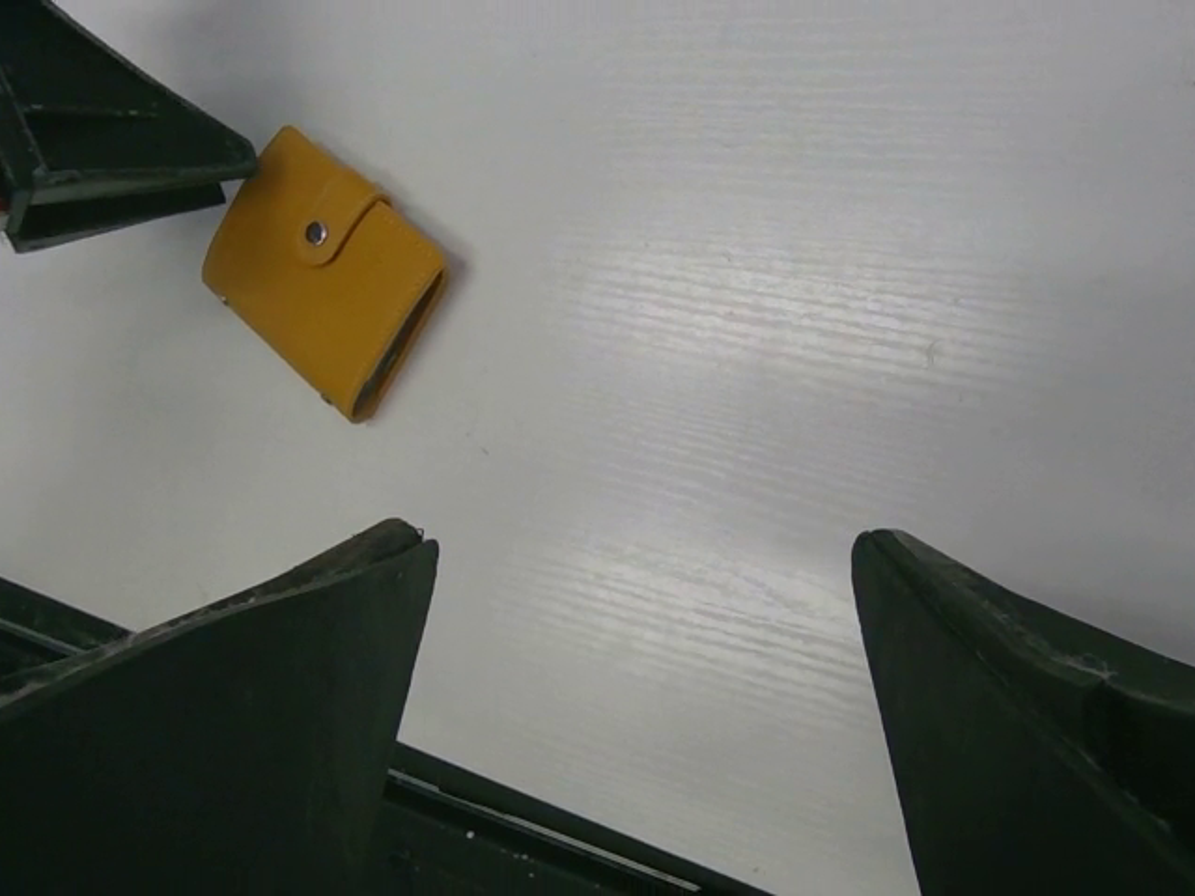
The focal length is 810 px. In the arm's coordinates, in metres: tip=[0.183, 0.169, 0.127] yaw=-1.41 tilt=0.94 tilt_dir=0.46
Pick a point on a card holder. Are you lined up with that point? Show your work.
Card holder: at (325, 271)
Spot straight below the gripper: (790, 504)
Offset right in the image ≈ -0.181 m
Offset up in the image ≈ 0.087 m
Image right, in the arm's axes = (cos(yaw), sin(yaw)) = (cos(-1.41), sin(-1.41)) = (0.160, -0.987)
Image up, in the arm's axes = (-sin(yaw), cos(yaw)) = (0.987, 0.160)
Move = offset right · image right + offset up · image up = -0.181 · (0.160, -0.987) + 0.087 · (0.987, 0.160) = (0.057, 0.193) m
Target = tip + move = (0.183, 0.169) + (0.057, 0.193) = (0.240, 0.362) m
Length of the move = √(0.057² + 0.193²) = 0.201 m
Lined up (within 0.02 m)? 0.201 ≥ 0.02, so no
